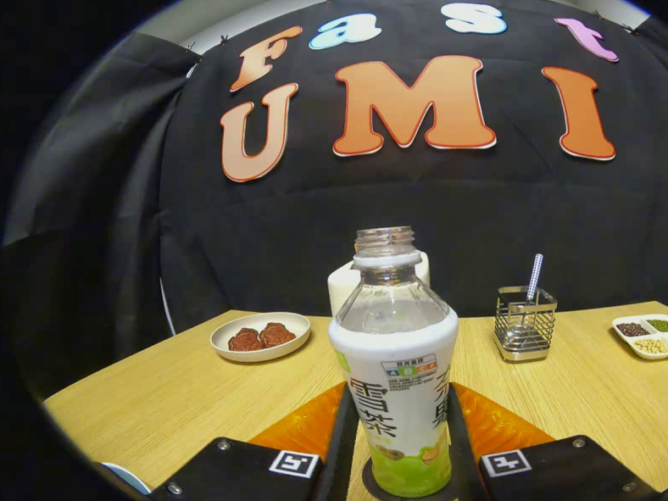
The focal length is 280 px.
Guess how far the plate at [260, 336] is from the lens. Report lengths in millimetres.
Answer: 455 millimeters or so.
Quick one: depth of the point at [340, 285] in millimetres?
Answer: The camera is 304 millimeters from the point at [340, 285].
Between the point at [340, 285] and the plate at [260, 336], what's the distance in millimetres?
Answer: Roughly 241 millimeters in a straight line.
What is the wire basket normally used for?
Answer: Holding small items or utensils
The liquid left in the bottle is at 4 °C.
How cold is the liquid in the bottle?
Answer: The liquid in the bottle is at 4 °C.
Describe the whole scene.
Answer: A gripper with orange fingers is around an uncapped plastic bottle at a wooden table. Behind the bottle are a pale dish with two reddish-brown items, a metal wire basket and a divided white dish of small foods. Large colorful letters hang on a black curtain in the background.
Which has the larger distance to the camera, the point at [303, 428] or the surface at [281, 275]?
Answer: The surface at [281, 275] sits farther back.
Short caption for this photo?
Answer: Gripper holding an open bottle
